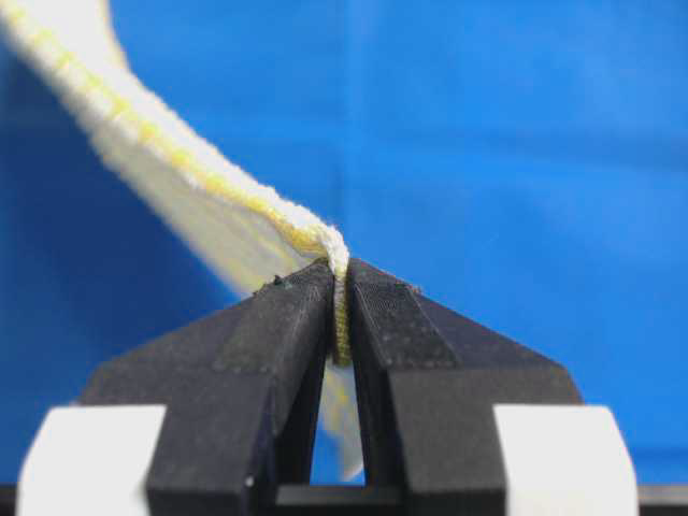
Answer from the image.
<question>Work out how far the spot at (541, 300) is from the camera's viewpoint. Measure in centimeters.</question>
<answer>It's 30.9 cm away.</answer>
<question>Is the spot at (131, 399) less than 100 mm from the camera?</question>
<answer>yes</answer>
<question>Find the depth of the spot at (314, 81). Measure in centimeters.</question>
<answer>Its depth is about 33.6 cm.</answer>
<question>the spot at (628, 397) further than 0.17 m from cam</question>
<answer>yes</answer>
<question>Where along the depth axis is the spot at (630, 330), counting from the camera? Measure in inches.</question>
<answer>Approximately 12.1 in.</answer>
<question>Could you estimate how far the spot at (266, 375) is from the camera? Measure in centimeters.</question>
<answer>I'd estimate 9.1 cm.</answer>
